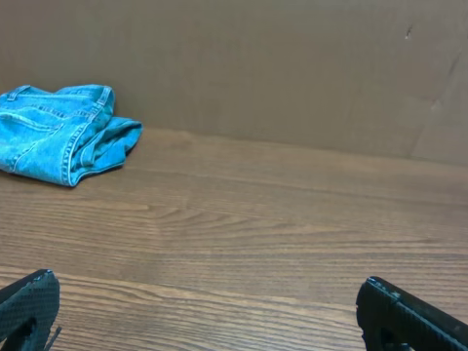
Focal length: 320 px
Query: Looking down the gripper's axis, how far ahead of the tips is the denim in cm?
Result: about 35.2 cm
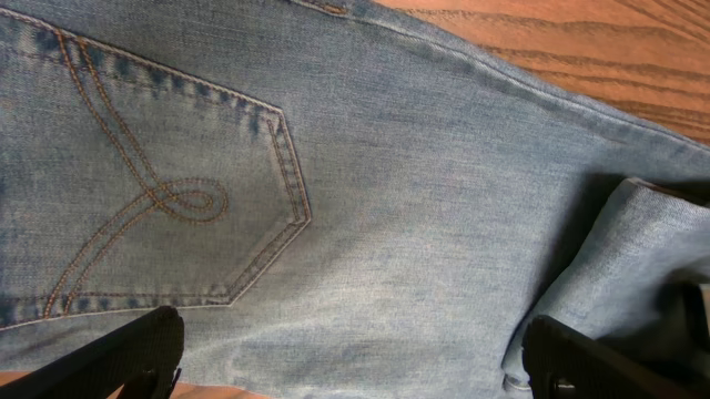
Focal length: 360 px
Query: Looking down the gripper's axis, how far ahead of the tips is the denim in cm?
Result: about 10.9 cm
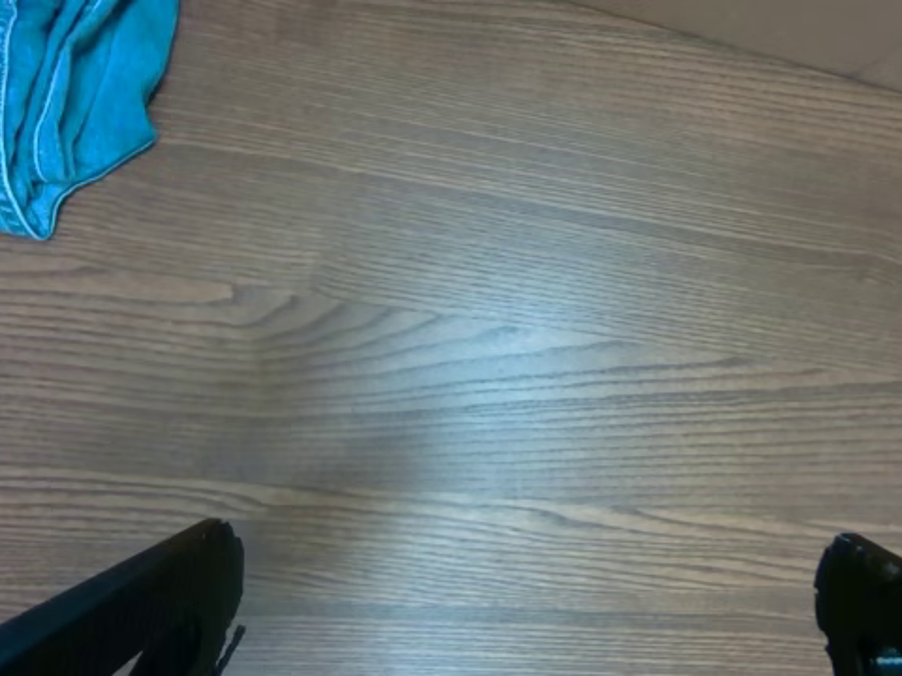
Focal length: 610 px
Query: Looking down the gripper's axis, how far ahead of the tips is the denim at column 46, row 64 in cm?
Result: about 30.2 cm
